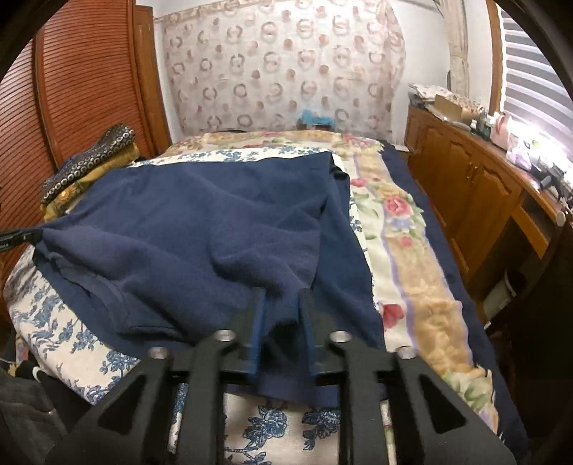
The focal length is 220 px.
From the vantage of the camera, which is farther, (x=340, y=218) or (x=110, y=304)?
(x=340, y=218)

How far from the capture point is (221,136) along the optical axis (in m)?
1.38

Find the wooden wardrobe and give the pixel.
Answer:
(82, 89)

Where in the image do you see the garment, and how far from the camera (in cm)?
(201,221), 24.0 cm

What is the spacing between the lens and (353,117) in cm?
177.3

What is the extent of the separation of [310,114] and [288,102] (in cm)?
23.6

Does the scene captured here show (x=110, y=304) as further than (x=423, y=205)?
No

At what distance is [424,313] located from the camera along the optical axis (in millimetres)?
390

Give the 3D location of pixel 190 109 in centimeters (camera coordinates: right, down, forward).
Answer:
(-95.6, -134.3, 190.9)

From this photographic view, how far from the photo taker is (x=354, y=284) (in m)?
0.17

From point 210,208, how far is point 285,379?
204 millimetres

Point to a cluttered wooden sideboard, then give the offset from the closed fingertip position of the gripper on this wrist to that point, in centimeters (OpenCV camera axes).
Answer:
(466,186), offset (108.5, -33.2, 79.1)

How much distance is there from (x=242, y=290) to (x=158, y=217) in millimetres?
169

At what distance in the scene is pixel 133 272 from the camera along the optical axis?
0.16 meters

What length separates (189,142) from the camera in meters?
1.32

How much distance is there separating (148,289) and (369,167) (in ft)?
3.48

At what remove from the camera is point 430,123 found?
1.26 meters

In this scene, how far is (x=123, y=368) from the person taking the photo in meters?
0.12

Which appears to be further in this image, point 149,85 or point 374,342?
point 149,85

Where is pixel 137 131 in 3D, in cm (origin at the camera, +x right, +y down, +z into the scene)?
(-92.2, -68.2, 107.8)
